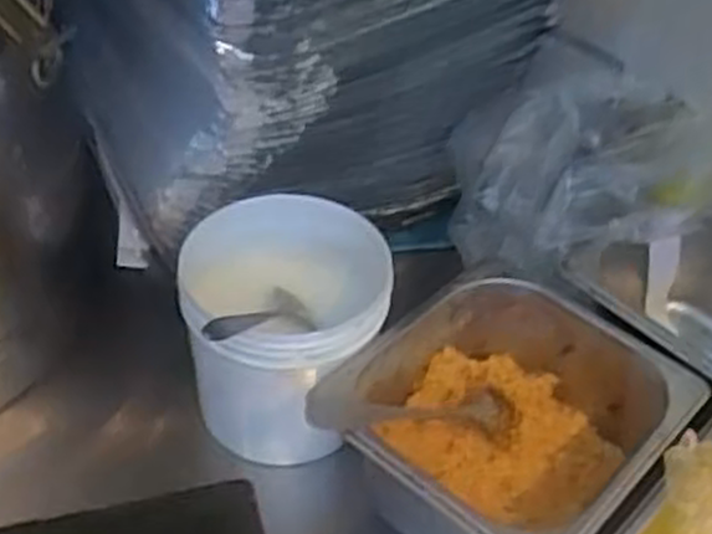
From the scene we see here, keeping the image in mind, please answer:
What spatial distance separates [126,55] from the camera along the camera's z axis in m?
0.654

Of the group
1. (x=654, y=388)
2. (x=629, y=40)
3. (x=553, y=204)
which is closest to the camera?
(x=654, y=388)

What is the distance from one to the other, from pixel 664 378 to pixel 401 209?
26.4 cm

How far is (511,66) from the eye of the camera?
0.708m

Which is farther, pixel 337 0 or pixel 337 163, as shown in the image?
pixel 337 163

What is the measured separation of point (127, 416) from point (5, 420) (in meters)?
0.111

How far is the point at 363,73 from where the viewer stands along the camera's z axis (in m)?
0.630

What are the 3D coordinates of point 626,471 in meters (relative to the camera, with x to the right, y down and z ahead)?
(0.142, 0.107, 0.522)

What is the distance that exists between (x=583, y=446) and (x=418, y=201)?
0.236 meters

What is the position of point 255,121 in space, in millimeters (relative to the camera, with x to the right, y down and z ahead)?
(-60, -87, 596)

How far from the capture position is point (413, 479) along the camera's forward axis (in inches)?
19.96

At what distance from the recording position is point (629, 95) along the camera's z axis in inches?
27.78

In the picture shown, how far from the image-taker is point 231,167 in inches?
24.53

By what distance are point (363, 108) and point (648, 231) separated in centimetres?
20.2

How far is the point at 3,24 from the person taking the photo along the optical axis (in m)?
0.465

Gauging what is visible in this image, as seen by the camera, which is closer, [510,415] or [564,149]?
[510,415]

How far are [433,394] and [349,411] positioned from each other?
10.7cm

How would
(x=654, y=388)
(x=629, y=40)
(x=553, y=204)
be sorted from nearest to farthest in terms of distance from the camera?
1. (x=654, y=388)
2. (x=553, y=204)
3. (x=629, y=40)

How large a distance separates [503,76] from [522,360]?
8.12 inches

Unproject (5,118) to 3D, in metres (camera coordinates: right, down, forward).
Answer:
(-0.225, -0.096, 0.650)

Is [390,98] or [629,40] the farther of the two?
[629,40]

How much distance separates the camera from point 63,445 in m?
0.723

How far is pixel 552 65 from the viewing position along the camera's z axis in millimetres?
734
